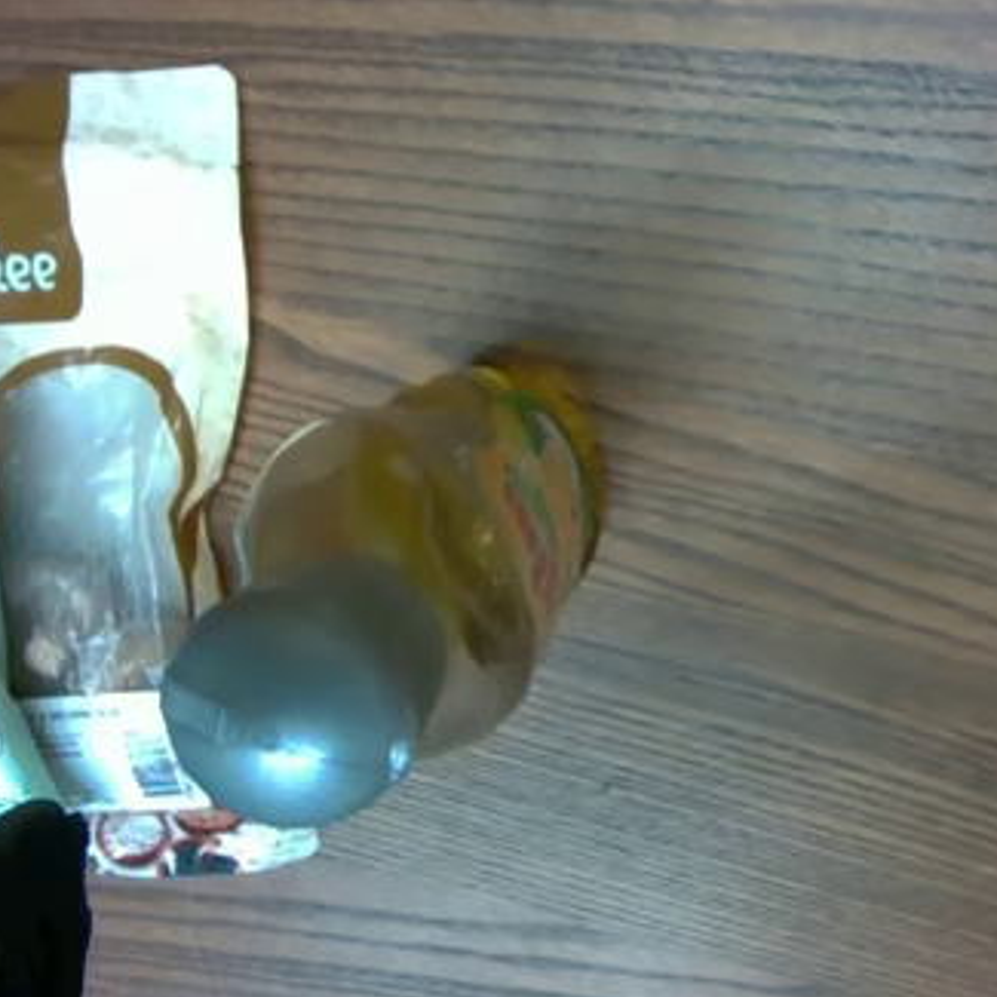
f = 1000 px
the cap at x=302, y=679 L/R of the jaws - left
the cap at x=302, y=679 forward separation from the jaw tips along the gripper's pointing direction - 1.0 in
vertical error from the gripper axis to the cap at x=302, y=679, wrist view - 0.1 in up
